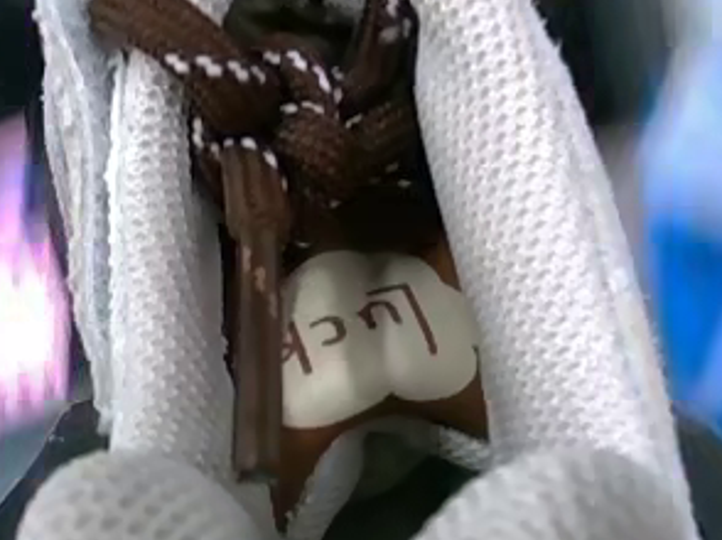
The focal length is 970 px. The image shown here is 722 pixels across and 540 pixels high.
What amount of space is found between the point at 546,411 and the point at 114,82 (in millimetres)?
43

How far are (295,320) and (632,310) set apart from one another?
0.094ft

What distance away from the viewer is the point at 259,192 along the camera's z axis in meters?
0.075

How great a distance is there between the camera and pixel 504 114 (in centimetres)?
7.2

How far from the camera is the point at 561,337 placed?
0.216ft

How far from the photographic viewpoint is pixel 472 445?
0.082m

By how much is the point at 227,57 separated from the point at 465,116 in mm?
19

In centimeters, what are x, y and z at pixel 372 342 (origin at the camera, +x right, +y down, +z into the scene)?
(0.1, 0.6, 8.4)

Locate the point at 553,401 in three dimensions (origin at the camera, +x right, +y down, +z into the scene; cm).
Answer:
(1.3, 0.9, 6.5)

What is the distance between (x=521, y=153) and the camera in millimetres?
71

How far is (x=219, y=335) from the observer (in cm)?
7.3

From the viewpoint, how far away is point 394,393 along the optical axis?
8.3 cm

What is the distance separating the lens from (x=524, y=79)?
7.3 cm

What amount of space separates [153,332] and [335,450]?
0.068 ft
